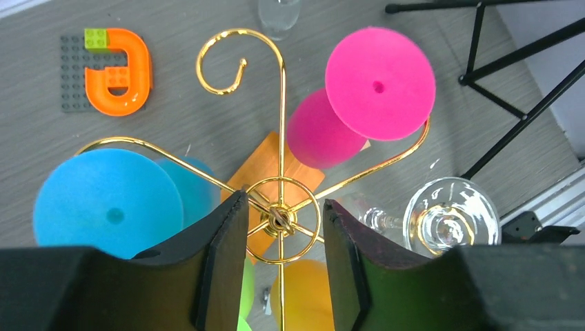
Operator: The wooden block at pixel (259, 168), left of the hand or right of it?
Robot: left
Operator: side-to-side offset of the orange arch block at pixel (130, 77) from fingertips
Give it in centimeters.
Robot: left: 25.6 cm
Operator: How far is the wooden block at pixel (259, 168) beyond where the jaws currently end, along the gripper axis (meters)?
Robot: ~0.236 m
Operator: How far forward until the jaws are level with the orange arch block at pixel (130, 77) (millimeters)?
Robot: ~334 mm
